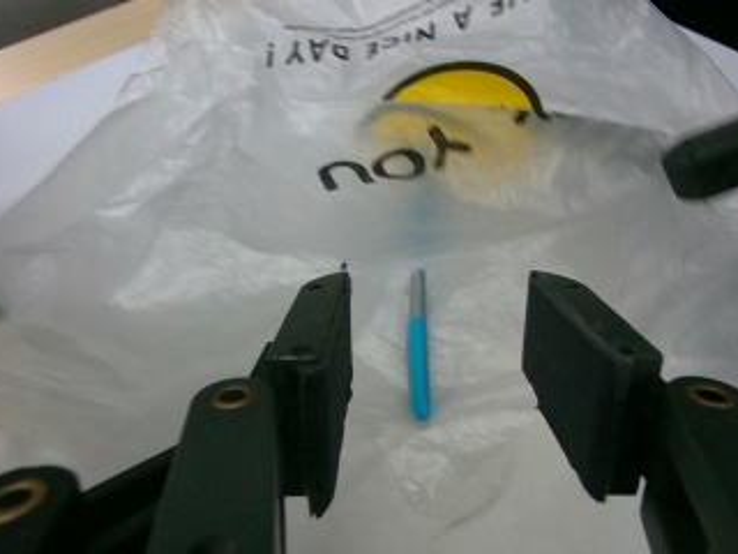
Q1. Compare the spot at pixel (453, 81) with the blue pen at (418, 356): which one is closer to the camera?
A1. The blue pen at (418, 356).

Q2. Please tell me whether the spot at pixel (44, 490) or the spot at pixel (282, 165) is farther from the camera.
A2. The spot at pixel (282, 165).

Q3. Depth estimate for the spot at pixel (607, 201), please. Give it in cm. Roughly is fine.
A3. 29 cm.

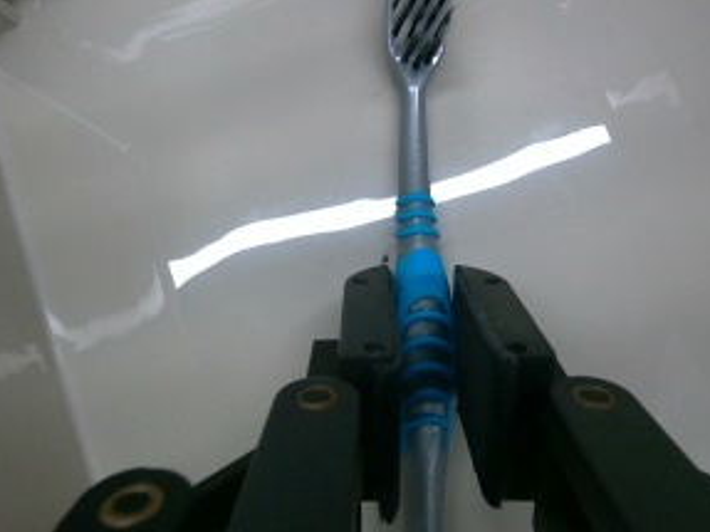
Q4. Compare the silver-grey plastic toothbrush at (419, 226) with the spot at pixel (580, 379): which one is closer to the camera?
A4. The spot at pixel (580, 379).

Q5. Please tell me whether the spot at pixel (463, 295) or the spot at pixel (530, 179) is farther from the camera.
A5. The spot at pixel (530, 179).

Q6. Depth estimate for the spot at pixel (275, 256), please. Give it in cm. Roughly is fine.
A6. 12 cm.

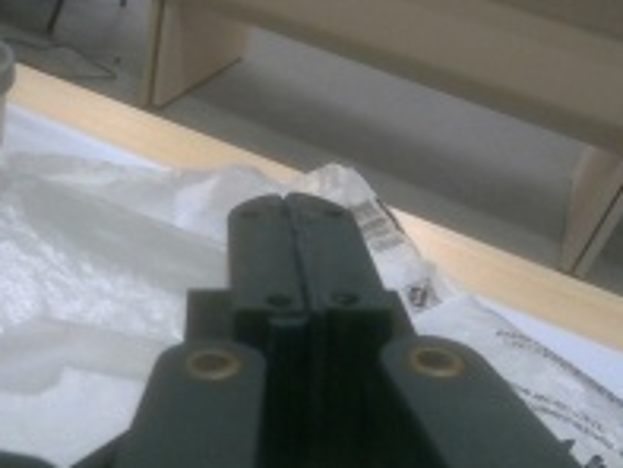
Q7. Compare the spot at pixel (292, 292) with the spot at pixel (203, 52): which one is closer to the camera?
A7. The spot at pixel (292, 292).

Q8. Please tell me whether the spot at pixel (131, 20) or the spot at pixel (368, 162) is farther from the camera.
A8. The spot at pixel (131, 20).

Q9. Depth estimate for the spot at pixel (567, 203), please. Give it in cm. Roughly is fine.
A9. 213 cm.

